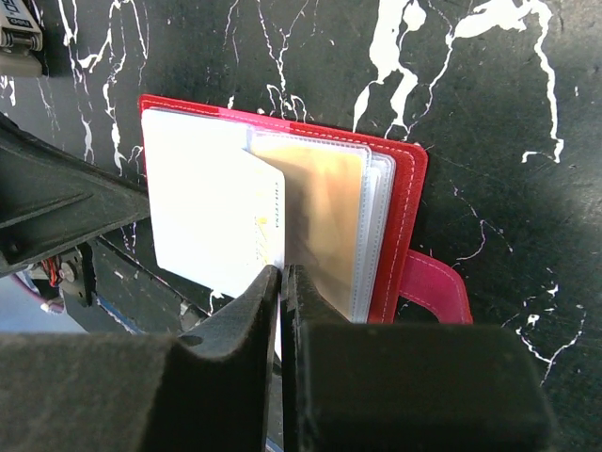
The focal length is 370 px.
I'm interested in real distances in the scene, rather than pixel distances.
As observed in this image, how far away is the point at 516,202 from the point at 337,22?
9.0 centimetres

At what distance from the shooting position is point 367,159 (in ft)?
0.442

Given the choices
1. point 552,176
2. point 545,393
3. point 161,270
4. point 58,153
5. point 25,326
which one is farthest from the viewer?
point 25,326

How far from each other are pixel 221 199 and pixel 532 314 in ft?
0.462

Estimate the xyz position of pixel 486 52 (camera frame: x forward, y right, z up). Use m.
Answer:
(0.112, 0.057, 0.054)

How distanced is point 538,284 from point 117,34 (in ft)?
0.771

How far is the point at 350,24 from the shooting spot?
0.132m

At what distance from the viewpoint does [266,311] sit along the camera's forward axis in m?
0.108

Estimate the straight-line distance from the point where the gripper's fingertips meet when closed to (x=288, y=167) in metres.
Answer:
0.044

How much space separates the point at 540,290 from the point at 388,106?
0.083m

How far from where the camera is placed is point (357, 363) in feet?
0.113

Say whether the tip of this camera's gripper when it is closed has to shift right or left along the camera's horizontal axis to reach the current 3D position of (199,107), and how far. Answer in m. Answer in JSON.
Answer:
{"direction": "left", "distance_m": 0.042}

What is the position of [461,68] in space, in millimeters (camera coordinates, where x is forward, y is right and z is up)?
(117, 51, 52)

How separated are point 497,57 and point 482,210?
0.049m

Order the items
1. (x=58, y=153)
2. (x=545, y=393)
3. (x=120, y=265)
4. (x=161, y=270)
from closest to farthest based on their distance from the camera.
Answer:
(x=545, y=393)
(x=58, y=153)
(x=161, y=270)
(x=120, y=265)

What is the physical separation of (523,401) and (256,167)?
14.5 centimetres

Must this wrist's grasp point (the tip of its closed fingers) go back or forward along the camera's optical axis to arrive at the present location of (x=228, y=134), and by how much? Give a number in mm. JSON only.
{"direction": "forward", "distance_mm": 20}

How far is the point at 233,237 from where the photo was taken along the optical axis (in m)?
0.188

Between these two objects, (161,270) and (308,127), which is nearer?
(308,127)

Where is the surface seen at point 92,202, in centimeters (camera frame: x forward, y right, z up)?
(20.6, -11.7, 1.5)

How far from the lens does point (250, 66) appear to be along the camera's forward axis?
16.1 centimetres

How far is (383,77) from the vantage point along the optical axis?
0.432 feet

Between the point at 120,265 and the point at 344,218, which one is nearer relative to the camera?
the point at 344,218

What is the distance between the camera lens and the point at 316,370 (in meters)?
0.038

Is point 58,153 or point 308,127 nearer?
point 308,127

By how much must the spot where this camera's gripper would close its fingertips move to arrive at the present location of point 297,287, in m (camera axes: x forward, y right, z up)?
(-0.037, 0.007, -0.001)

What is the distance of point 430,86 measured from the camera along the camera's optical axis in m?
0.124
